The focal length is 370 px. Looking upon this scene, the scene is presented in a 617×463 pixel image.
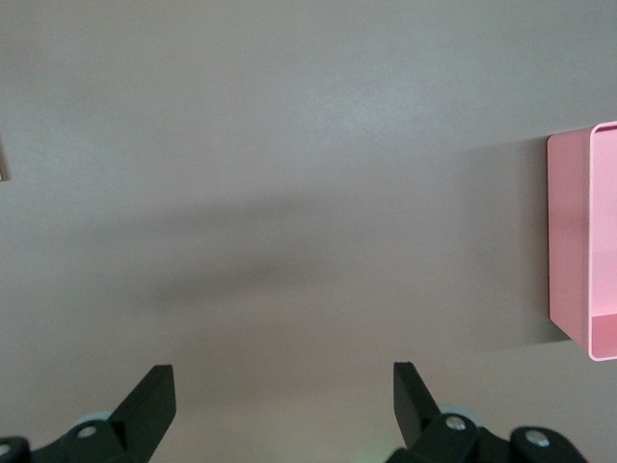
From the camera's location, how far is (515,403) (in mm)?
635

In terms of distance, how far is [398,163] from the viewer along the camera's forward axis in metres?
0.556

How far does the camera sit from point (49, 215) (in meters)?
0.572

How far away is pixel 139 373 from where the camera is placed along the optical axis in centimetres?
62.5

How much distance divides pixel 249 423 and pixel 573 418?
562 mm

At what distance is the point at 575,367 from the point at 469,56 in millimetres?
535

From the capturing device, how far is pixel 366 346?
0.615 meters

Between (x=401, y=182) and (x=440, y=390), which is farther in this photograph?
(x=440, y=390)

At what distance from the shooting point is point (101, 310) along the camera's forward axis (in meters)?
0.603

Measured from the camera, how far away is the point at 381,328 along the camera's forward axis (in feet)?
1.996

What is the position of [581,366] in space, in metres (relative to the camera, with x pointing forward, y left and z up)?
(0.622, -0.456, -0.224)

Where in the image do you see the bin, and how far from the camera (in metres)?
[574,251], 0.521 metres

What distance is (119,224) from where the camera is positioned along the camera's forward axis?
575 mm

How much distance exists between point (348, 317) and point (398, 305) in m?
0.083

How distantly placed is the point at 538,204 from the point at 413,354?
1.006 feet

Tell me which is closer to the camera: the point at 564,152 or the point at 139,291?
the point at 564,152

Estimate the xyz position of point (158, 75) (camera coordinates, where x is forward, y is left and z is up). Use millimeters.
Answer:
(531, 218, 225)

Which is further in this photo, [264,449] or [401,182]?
[264,449]
